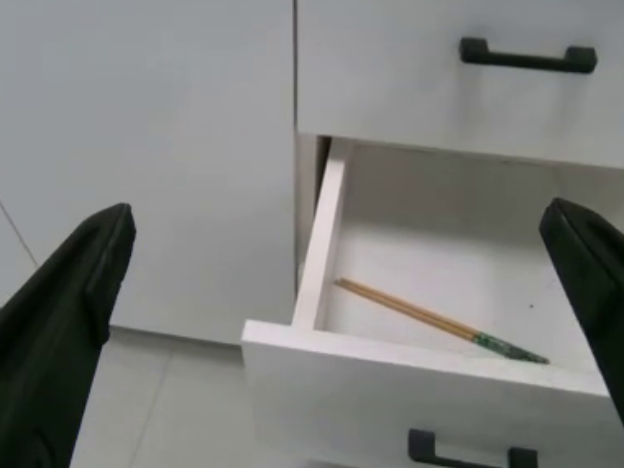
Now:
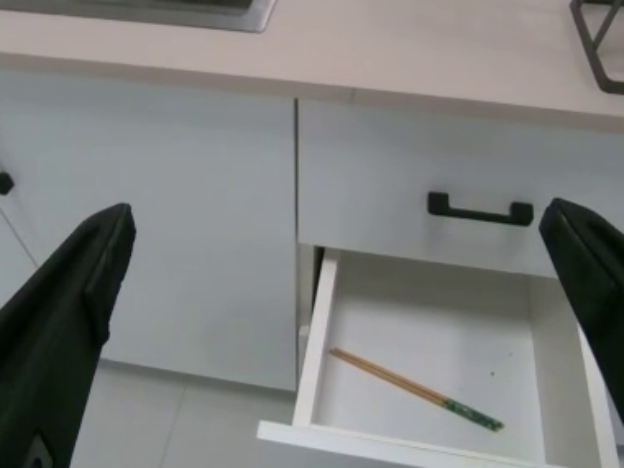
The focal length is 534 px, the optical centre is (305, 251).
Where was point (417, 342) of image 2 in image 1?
[440, 272]
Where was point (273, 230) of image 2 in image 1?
[267, 113]
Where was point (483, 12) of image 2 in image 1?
out of view
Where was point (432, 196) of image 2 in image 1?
[466, 43]
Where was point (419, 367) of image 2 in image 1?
[443, 298]
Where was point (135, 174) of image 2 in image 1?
[97, 37]
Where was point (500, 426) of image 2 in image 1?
[545, 363]
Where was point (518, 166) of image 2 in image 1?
out of view
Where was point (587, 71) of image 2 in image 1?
out of view
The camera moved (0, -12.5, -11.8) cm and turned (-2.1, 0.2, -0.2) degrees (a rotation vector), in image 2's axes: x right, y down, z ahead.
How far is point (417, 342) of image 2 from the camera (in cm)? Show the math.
Match in image 1: (440, 272)
Lens distortion: small
With the camera's turn undone = (440, 272) rotated by (2.1, -0.2, 0.2) degrees = (438, 253)
Disparity in y = 253 - 342 = -89 px
Pixels from centre = 253 - 251 = 2 px
Depth = (focal length · move down - pixels from centre · move ahead) / disparity = (534 · (-12.5) - 2 · (-11.8)) / (-89) = (-6675 - (-23.6)) / (-89) = -6651.4 / (-89) = 74.7 cm
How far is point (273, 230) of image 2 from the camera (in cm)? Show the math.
Match in image 1: (267, 113)
Lens distortion: small
With the camera's turn undone = (267, 113) rotated by (2.1, -0.2, 0.2) degrees = (265, 92)
Disparity in y = 92 - 230 = -138 px
Pixels from centre = 92 - 251 = -159 px
Depth = (focal length · move down - pixels from centre · move ahead) / disparity = (534 · (-12.5) - (-159) · (-11.8)) / (-138) = (-6675 - 1876.2) / (-138) = -8551.2 / (-138) = 62.0 cm
